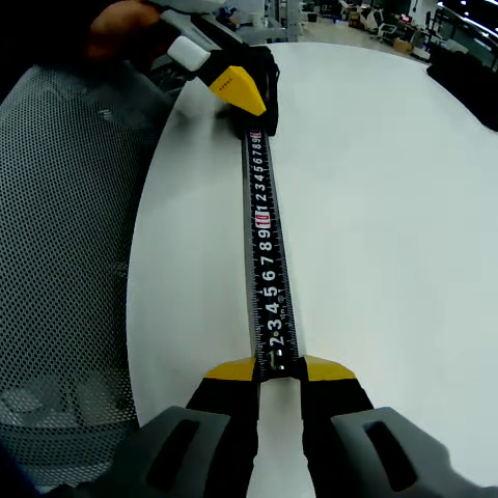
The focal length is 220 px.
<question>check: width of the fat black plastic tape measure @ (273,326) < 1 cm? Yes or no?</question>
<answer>No</answer>
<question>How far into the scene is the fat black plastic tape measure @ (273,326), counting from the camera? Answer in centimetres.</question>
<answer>Around 12.1 cm</answer>
